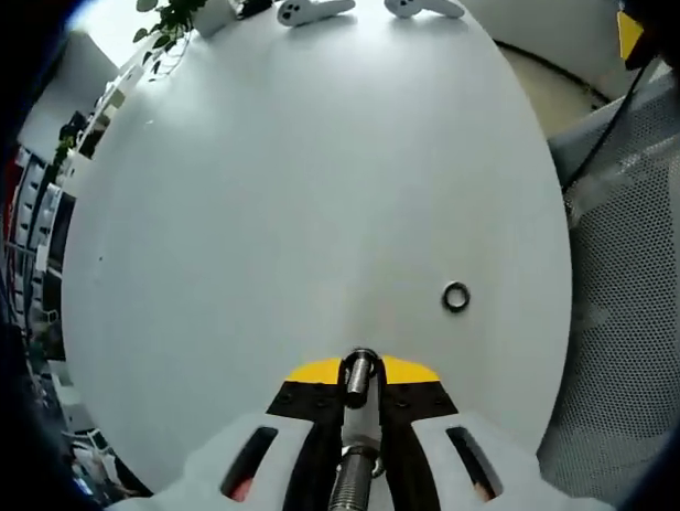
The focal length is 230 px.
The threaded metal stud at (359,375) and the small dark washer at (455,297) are 8 cm apart.
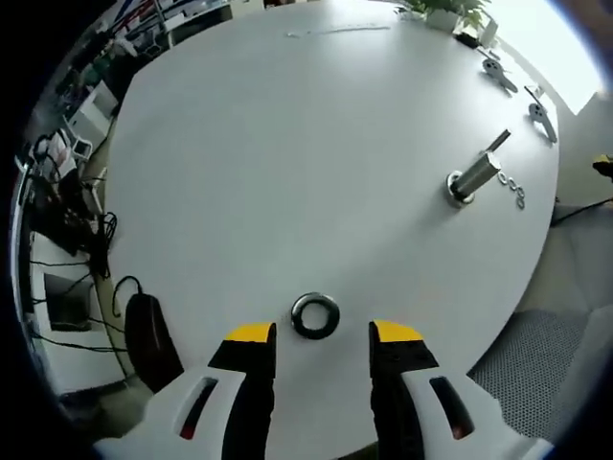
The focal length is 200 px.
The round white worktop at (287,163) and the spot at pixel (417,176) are 12 cm apart.
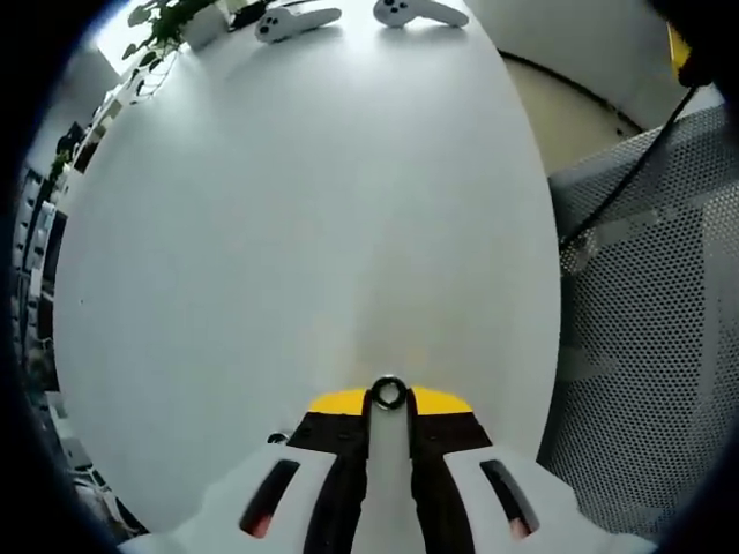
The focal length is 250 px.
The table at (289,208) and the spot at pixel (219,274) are 6 cm apart.
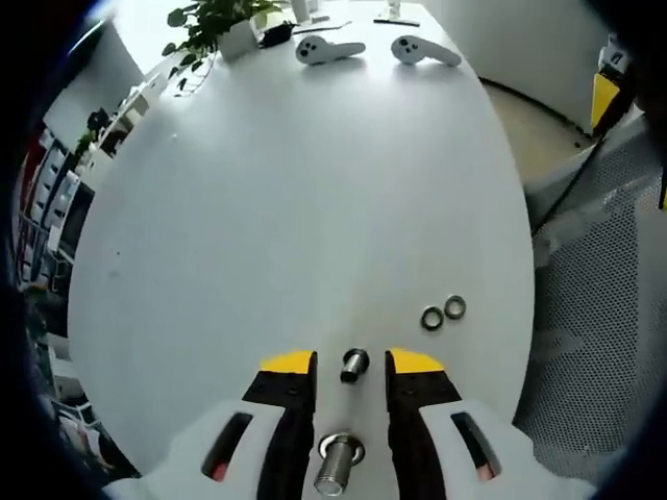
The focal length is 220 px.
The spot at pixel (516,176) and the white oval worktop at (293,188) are 25 cm apart.
